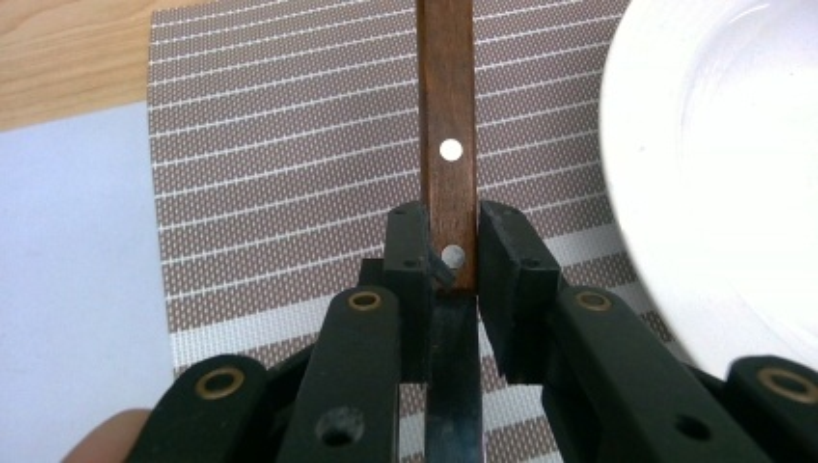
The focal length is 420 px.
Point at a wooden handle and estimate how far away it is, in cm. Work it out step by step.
Location: (438, 190)
Edge pixels: (421, 147), (475, 145)
Span in the image = sqrt((475 - 421)^2 + (147 - 145)^2) = 54 px
Physical span: about 1.3 cm
Distance from the camera = focal length * physical span / span in the image = 420 * 1.3 / 54 = 10.1 cm
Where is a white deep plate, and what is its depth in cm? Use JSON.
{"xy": [708, 116], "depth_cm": 15.5}
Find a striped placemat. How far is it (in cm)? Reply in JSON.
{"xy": [282, 85], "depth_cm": 17.0}
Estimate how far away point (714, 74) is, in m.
0.154
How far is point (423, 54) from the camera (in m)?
0.102
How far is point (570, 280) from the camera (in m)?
0.149
